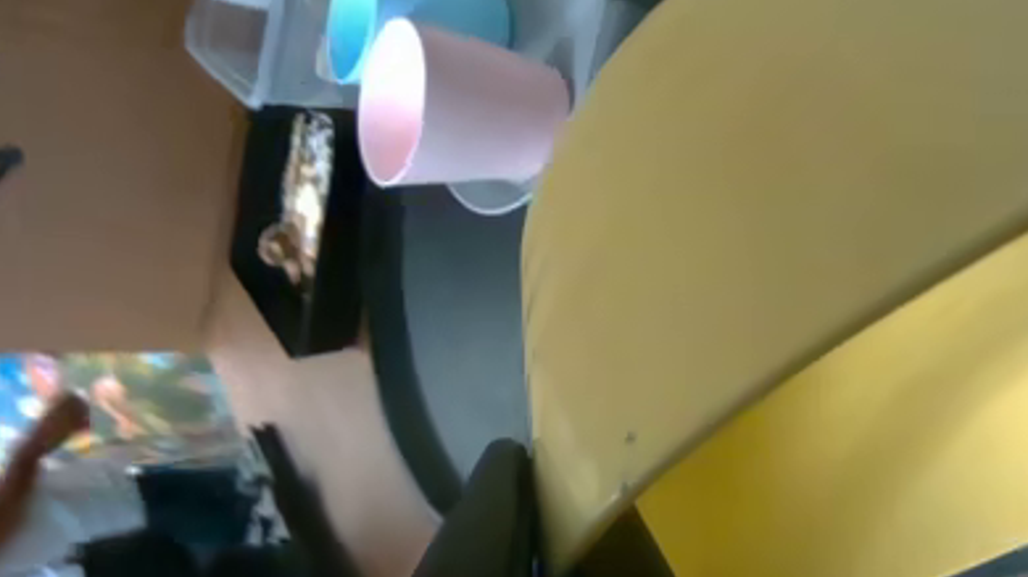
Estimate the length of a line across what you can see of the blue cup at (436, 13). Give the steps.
Real size: about 10.0 cm
Edge pixels: (328, 13), (510, 13)
Apparent size = 510 - 328 = 182 px
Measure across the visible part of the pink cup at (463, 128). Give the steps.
Real size: about 6.4 cm
Edge pixels: (463, 38), (463, 180)
Apparent size = 180 - 38 = 142 px
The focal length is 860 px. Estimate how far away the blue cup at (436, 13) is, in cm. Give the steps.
Depth = focal length * real size / apparent size = 860 * 10.0 / 182 = 47.3 cm
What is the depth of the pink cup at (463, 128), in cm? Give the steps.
Depth = focal length * real size / apparent size = 860 * 6.4 / 142 = 38.8 cm
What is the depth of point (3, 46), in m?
0.91
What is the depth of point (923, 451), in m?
0.15
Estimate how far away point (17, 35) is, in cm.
91.3
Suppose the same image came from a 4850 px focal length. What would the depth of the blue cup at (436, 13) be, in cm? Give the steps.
Depth = focal length * real size / apparent size = 4850 * 10.0 / 182 = 266.5 cm
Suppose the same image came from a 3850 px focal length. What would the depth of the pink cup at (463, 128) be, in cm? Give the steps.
Depth = focal length * real size / apparent size = 3850 * 6.4 / 142 = 173.5 cm
